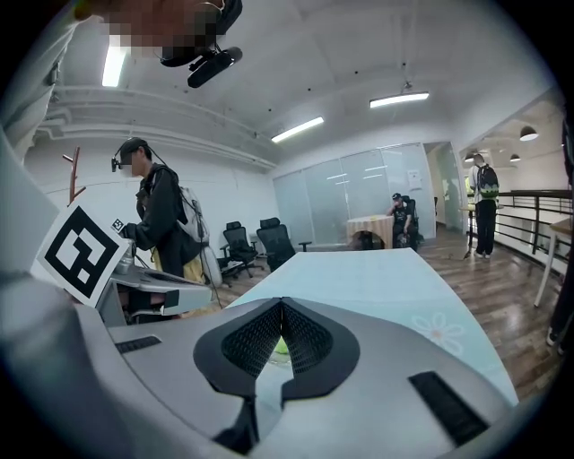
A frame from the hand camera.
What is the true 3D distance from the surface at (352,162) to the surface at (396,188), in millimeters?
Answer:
Approximately 1245 millimeters.
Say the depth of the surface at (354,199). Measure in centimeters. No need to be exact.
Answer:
Approximately 315 centimeters.
